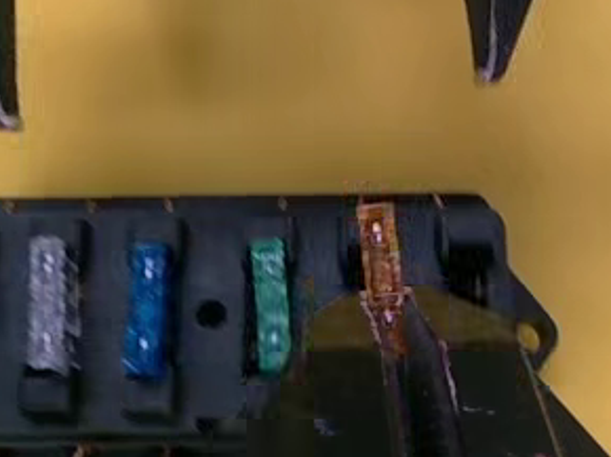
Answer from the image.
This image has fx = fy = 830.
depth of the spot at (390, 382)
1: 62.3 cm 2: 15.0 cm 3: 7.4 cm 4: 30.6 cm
3: 7.4 cm
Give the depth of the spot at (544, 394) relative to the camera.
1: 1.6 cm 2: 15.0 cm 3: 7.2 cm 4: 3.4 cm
3: 7.2 cm
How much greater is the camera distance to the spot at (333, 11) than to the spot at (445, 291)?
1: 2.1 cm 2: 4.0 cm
2: 4.0 cm
